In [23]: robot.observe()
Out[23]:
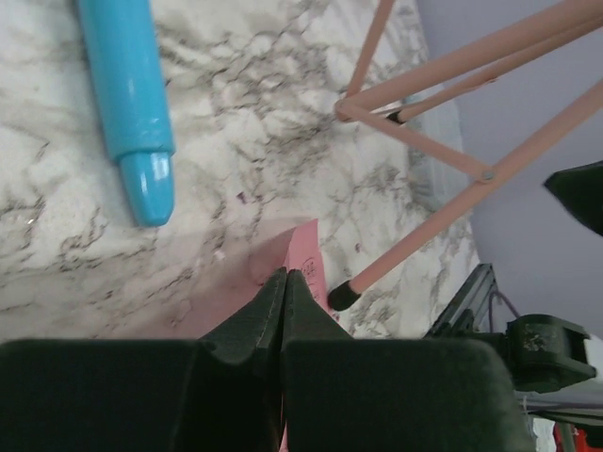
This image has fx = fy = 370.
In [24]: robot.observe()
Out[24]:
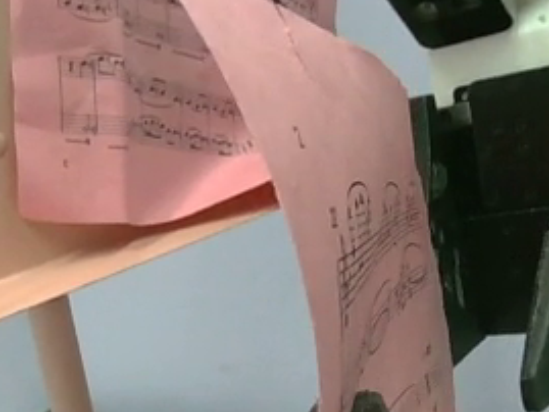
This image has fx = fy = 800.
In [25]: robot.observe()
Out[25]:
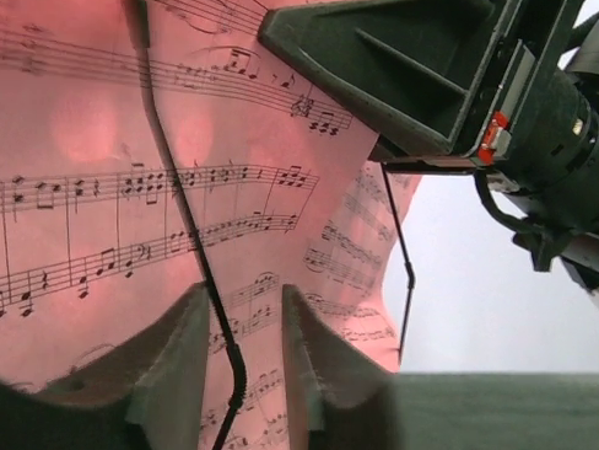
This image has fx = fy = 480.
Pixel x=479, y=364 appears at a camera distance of 70 centimeters.
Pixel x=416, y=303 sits 72 centimeters from the camera.
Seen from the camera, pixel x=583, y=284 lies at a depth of 31 centimeters.
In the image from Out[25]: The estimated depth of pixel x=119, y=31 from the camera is 12 centimeters.
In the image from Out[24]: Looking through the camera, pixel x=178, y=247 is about 33 centimeters away.
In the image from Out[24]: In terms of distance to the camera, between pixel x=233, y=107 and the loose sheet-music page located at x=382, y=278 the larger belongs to pixel x=233, y=107.
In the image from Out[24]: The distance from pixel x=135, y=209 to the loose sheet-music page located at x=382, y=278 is 21 centimeters.
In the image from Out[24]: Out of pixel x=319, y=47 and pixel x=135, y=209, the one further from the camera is pixel x=135, y=209.
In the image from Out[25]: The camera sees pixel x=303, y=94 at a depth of 18 centimeters.
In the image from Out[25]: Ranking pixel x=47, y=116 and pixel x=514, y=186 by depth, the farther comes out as pixel x=514, y=186.
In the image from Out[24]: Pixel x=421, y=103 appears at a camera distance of 30 centimeters.
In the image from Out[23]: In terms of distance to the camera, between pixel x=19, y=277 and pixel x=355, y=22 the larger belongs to pixel x=355, y=22.
